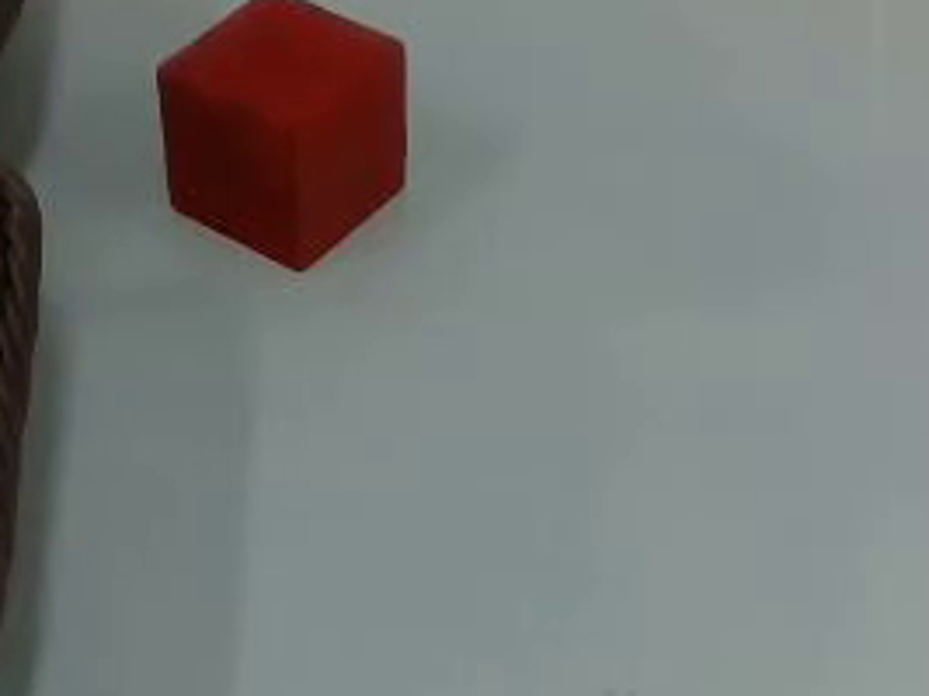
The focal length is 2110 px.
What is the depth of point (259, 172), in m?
0.58
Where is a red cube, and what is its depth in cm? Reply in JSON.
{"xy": [283, 106], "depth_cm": 56.2}
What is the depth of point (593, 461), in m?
0.54
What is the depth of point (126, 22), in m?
0.67
